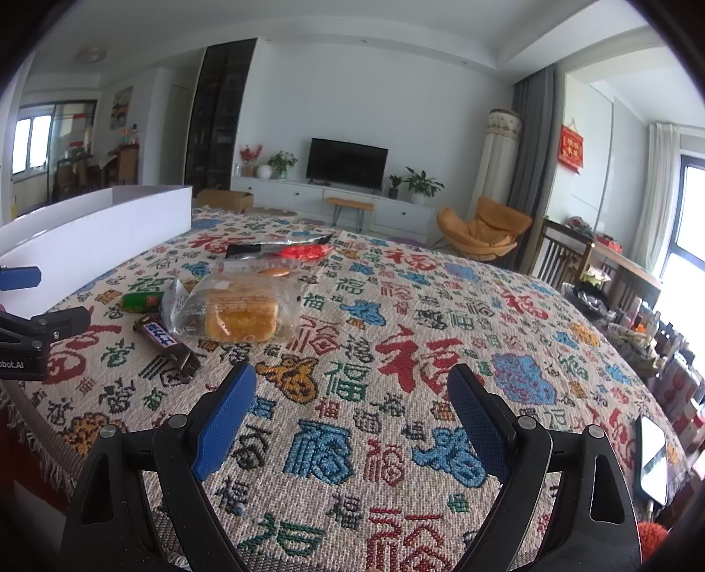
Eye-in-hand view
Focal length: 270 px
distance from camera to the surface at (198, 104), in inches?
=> Close to 97.0 inches.
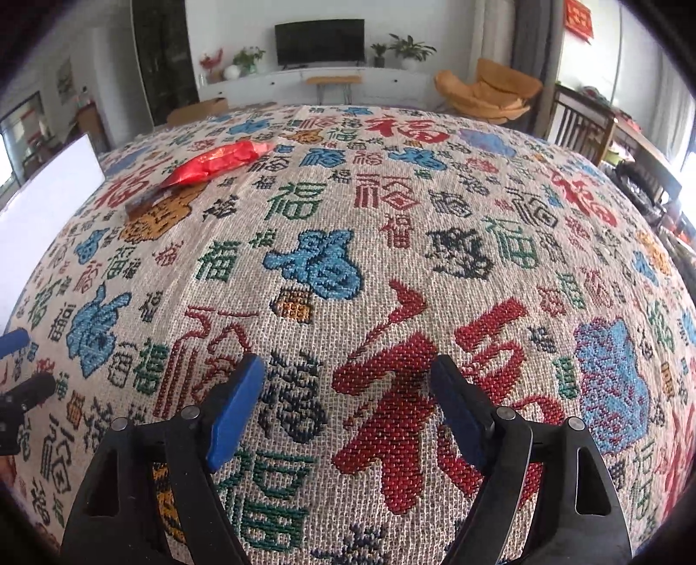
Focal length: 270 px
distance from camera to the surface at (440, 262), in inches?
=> Close to 6.2 inches.
